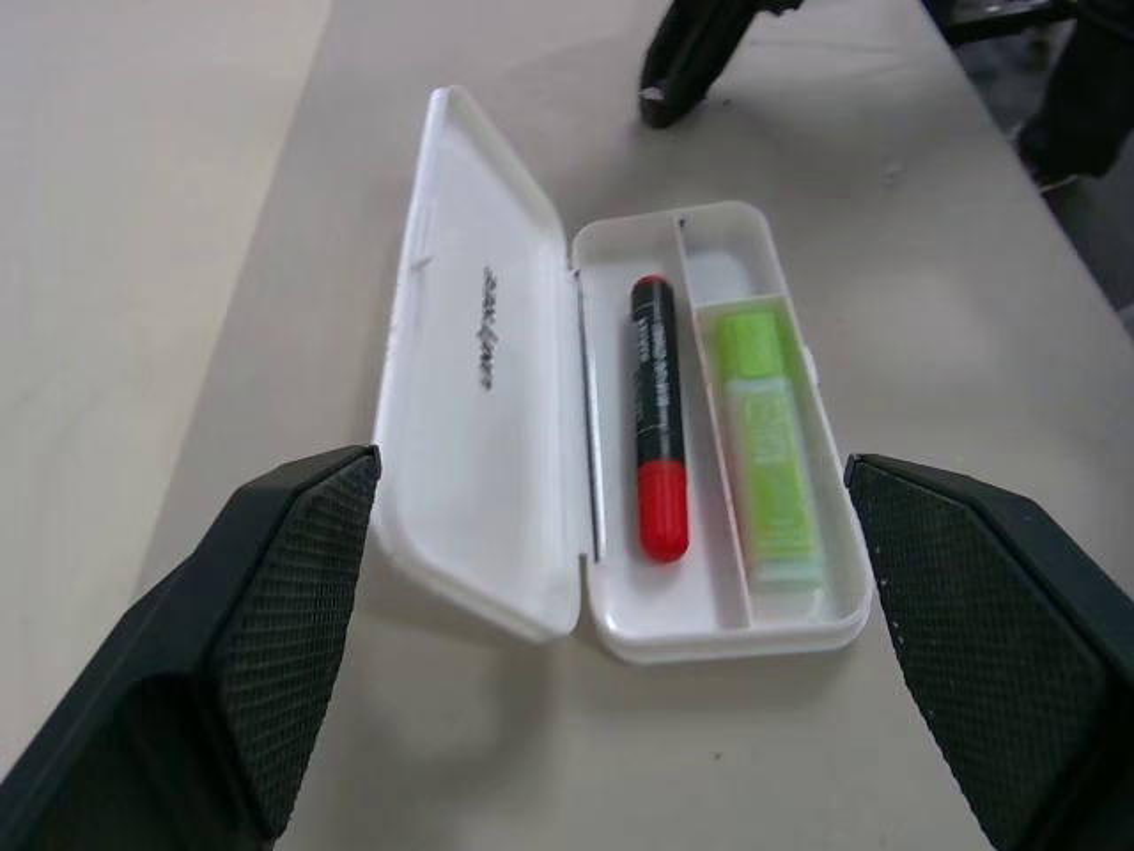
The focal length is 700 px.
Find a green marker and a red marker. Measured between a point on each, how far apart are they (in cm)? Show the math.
Green marker: at (766, 445), depth ≈ 23.9 cm
Red marker: at (654, 428), depth ≈ 24.8 cm
Offset across the image ≈ 3.7 cm
Depth offset = 24.8 - 23.9 = 0.9 cm
Distance = √(offset across the image² + depth offset²) = √(3.7² + 0.9²) = 3.8 cm
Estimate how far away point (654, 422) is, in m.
0.249
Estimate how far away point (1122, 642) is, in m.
0.058
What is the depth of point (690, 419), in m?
0.260
